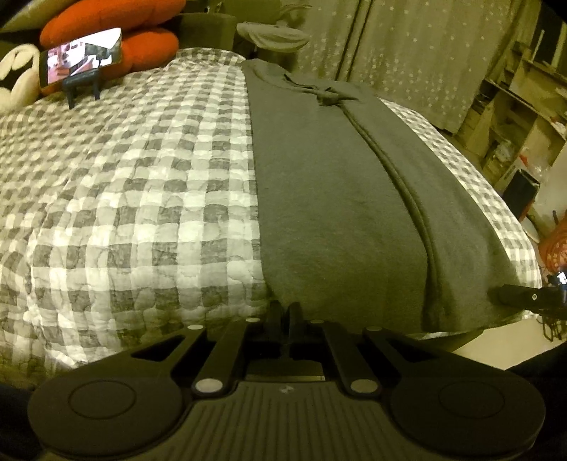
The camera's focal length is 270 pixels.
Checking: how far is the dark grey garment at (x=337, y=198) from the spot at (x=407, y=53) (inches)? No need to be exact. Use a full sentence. A string stretched from the dark grey garment at (x=337, y=198) to the spot at (x=407, y=53) would measure 80 inches.
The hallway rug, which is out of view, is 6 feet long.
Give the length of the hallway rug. 6 feet
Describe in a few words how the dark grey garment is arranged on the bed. Spread out lengthwise, mostly flat
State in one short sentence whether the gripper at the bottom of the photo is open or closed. The gripper is closed.
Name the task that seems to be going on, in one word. Folding
